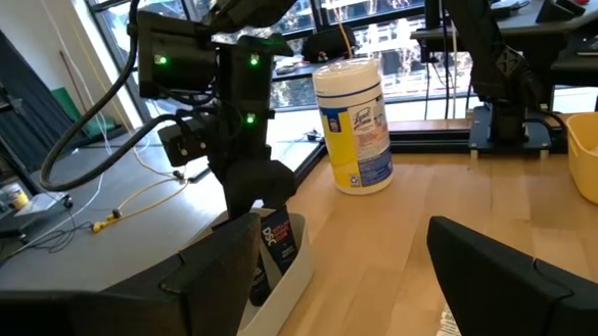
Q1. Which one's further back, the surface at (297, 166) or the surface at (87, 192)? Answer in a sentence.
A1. In this photo, of the surface at (297, 166) and the surface at (87, 192), the more distant one is the surface at (87, 192).

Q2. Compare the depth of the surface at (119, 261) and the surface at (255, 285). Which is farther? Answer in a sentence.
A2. Between the surface at (119, 261) and the surface at (255, 285), the greater distance from the camera belongs to the surface at (119, 261).

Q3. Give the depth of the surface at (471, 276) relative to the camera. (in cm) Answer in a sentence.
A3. The photo places the surface at (471, 276) at a depth of 8.0 centimetres.

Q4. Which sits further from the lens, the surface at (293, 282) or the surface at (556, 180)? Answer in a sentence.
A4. As for the surface at (556, 180) and the surface at (293, 282), the farther away is the surface at (556, 180).

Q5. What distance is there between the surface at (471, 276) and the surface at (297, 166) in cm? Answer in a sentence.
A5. The distance separating the surface at (471, 276) and the surface at (297, 166) is roughly 61.0 centimetres.

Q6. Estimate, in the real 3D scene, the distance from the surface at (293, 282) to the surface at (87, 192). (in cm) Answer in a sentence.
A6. The Euclidean distance from the surface at (293, 282) to the surface at (87, 192) measures 349.1 centimetres.

